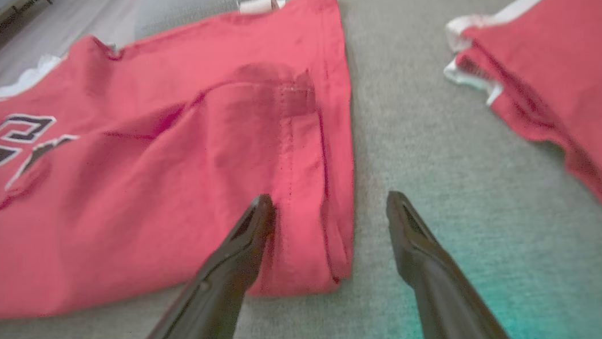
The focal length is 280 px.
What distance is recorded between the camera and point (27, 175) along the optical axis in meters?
0.14

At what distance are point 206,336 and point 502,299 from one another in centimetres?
8.5

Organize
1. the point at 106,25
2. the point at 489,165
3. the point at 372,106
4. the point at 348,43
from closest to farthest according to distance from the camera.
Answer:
the point at 489,165 → the point at 372,106 → the point at 348,43 → the point at 106,25

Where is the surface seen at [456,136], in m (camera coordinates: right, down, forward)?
(0.067, -0.014, 0.116)

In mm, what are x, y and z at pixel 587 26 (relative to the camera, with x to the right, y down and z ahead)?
(121, -61, 107)

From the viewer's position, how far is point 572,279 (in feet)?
0.26

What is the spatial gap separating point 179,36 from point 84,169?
0.16 m

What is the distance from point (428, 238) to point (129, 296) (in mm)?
110

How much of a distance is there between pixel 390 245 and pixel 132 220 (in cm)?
9.7

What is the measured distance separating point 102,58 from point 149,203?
0.18m

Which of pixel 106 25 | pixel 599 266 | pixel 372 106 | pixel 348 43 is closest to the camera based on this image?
pixel 599 266

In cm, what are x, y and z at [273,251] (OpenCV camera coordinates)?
(-1.0, 2.9, 9.9)

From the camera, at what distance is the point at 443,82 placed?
0.448ft

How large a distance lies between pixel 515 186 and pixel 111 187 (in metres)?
0.16

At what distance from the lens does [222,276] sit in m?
0.07

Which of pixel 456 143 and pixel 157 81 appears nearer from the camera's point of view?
pixel 456 143

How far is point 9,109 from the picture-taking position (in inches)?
8.37

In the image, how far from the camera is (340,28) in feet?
0.59

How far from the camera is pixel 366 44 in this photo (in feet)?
0.57

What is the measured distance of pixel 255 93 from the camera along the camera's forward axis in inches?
4.73

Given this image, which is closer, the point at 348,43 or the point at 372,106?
the point at 372,106

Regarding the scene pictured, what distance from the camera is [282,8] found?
225mm
